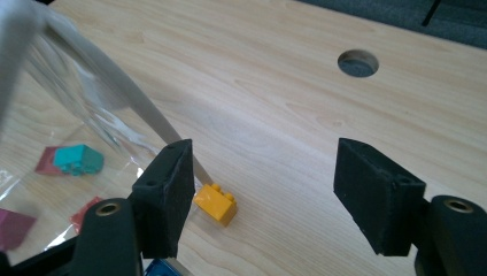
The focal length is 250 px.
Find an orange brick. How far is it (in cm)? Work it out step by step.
Pixel: (216, 202)
Opposite edges: (200, 190), (233, 215)
Apparent size = √((233 - 200)² + (215 - 190)²) = 41 px
Physical size ≈ 3.8 cm
Depth = focal length × physical size / apparent size = 250 × 3.8 / 41 = 23.2 cm
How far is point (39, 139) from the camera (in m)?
0.313
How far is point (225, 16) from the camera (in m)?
0.392
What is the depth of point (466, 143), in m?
0.249
